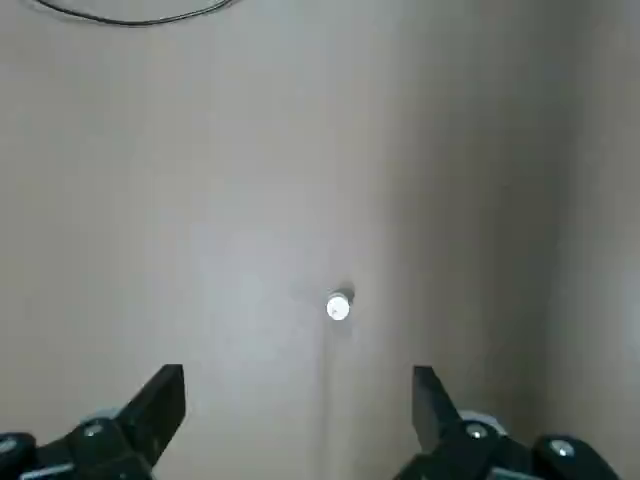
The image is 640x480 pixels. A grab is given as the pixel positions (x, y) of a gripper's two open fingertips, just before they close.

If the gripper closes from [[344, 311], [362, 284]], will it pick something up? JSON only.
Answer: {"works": false, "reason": "finger_hits_object"}

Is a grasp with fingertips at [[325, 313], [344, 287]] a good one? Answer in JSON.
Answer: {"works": true}

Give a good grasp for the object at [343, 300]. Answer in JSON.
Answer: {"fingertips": [[321, 303], [355, 302]]}

